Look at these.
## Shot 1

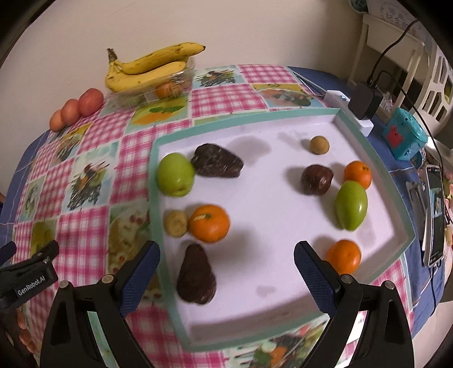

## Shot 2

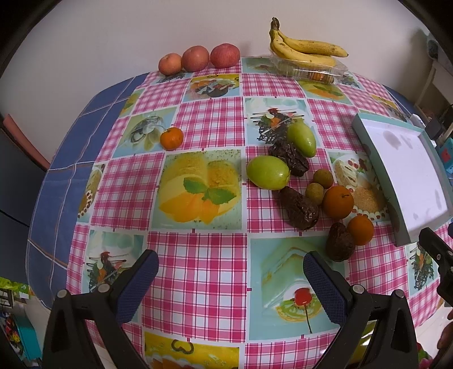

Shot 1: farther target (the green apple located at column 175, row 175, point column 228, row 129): point column 228, row 129
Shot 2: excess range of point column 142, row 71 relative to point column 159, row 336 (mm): 274
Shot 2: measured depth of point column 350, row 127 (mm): 242
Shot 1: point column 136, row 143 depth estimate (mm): 235
